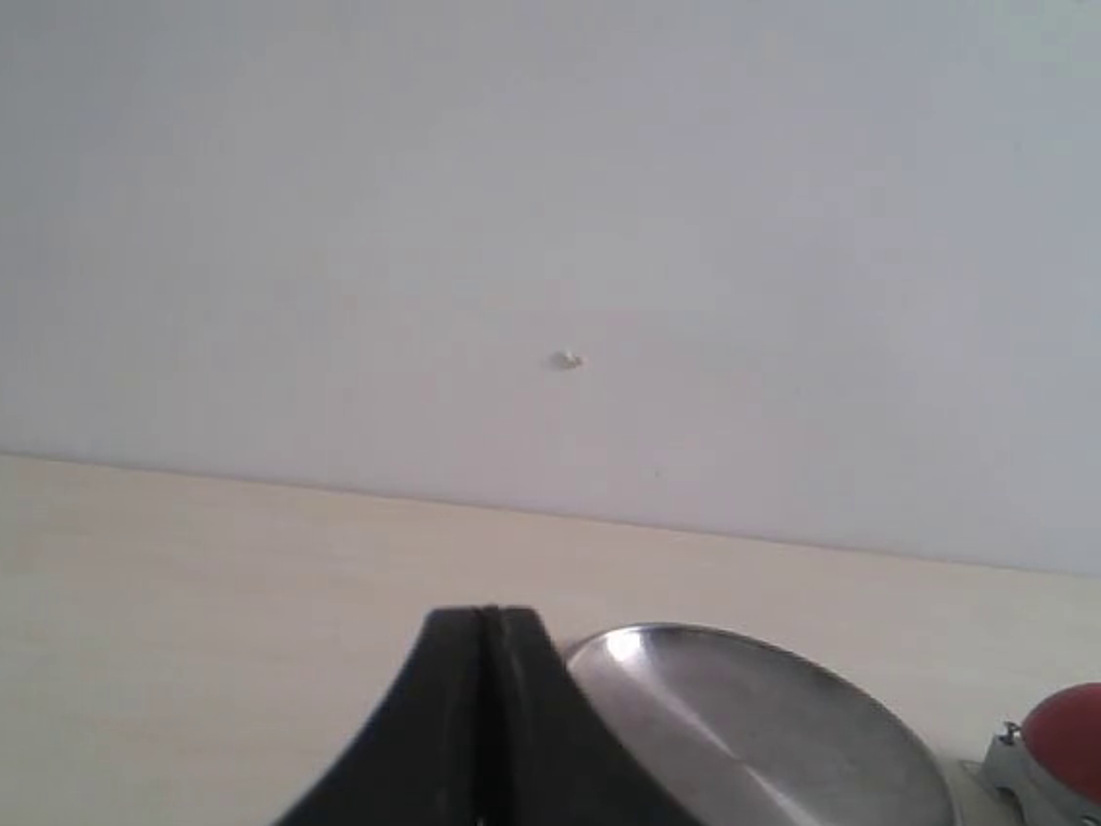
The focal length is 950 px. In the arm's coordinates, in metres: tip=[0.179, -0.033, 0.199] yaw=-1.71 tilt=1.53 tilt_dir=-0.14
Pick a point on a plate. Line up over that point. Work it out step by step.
Plate: pixel (774, 747)
Where the gripper would land: below the picture
Error right in the picture ≈ 0.192 m
Error up in the picture ≈ 0.293 m
Picture right, in the arm's axes = (cos(yaw), sin(yaw)) = (cos(-1.71), sin(-1.71)) = (-0.139, -0.990)
Picture up, in the arm's axes = (-sin(yaw), cos(yaw)) = (0.990, -0.139)
Move = error right * picture right + error up * picture up = 0.192 * (-0.139, -0.990) + 0.293 * (0.990, -0.139) = (0.263, -0.231) m
Goal = tip + move = (0.179, -0.033) + (0.263, -0.231) = (0.442, -0.264) m
Distance to move = sqrt(0.263^2 + (-0.231)^2) = 0.350 m
Lined up before the move (within 0.02 m)? 0.350 >= 0.02, so no
